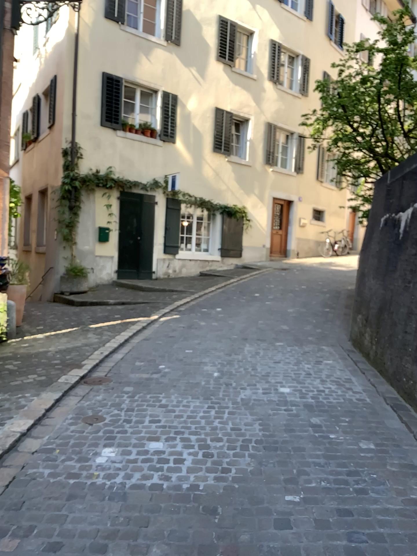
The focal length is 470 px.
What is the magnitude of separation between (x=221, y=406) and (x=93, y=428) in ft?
3.39

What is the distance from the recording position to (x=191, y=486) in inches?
101

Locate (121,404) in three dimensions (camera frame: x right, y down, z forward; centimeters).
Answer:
(-71, 103, 378)

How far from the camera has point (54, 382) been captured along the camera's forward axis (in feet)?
13.8

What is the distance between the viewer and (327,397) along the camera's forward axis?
4004 mm

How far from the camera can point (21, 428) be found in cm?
318

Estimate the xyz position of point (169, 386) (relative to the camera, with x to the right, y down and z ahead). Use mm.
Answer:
(-364, 1004, 4246)

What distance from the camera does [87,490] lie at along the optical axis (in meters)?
2.50

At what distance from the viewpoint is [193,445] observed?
305cm

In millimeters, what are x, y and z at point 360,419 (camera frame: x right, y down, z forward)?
(1148, 1085, 3541)

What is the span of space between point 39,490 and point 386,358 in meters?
3.41

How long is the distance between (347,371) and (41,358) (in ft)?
10.4

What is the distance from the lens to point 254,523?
225cm

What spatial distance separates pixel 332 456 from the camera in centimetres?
294

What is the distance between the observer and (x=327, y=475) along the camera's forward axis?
2695 millimetres

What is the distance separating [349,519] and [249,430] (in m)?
1.10
